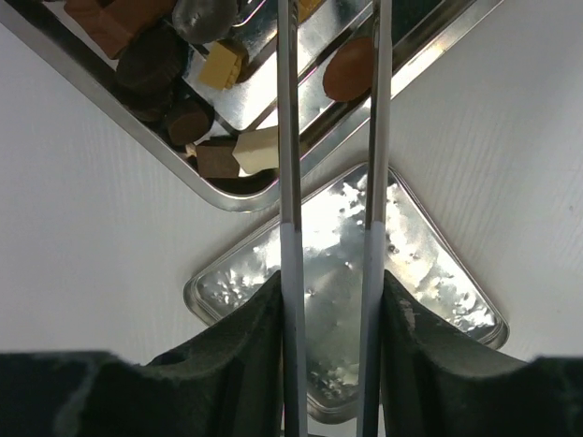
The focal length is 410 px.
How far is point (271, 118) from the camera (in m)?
0.243
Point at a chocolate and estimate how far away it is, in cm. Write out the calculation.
Position in the image: (347, 81)
Endpoints: (348, 42), (348, 101)
Size in the image = 101 − 42 = 59 px
Physical size ≈ 3.0 cm
Distance from the camera = focal length × physical size / size in the image = 410 × 3.0 / 59 = 20.8 cm
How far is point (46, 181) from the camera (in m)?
0.269
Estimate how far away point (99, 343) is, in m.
0.336
